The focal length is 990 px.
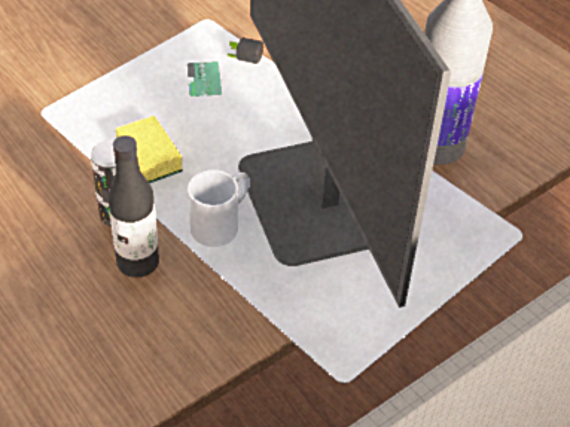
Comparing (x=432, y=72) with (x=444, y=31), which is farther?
(x=444, y=31)

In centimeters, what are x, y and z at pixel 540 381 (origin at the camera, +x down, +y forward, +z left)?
(17.0, 106.6, -25.8)

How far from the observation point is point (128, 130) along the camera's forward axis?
1.506m

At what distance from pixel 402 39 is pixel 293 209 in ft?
1.611

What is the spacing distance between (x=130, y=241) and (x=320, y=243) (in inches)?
10.66

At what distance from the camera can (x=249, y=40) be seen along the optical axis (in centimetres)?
164.9

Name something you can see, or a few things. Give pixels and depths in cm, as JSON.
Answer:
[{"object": "card", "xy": [204, 79], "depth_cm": 163.9}, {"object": "monitor", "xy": [337, 79], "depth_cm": 121.6}, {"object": "bottle", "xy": [133, 213], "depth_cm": 126.6}, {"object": "plug", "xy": [247, 49], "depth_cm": 164.3}]

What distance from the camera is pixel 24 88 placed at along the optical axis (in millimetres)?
1616

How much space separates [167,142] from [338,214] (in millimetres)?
280

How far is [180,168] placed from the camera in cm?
149.1

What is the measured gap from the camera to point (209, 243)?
4.589 ft

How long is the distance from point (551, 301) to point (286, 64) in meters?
0.593

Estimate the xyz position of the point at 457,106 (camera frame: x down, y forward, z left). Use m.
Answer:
(-0.153, 1.442, -0.244)

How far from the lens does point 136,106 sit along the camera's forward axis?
1592 millimetres

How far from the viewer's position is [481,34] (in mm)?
1359

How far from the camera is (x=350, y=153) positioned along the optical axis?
1.232 metres
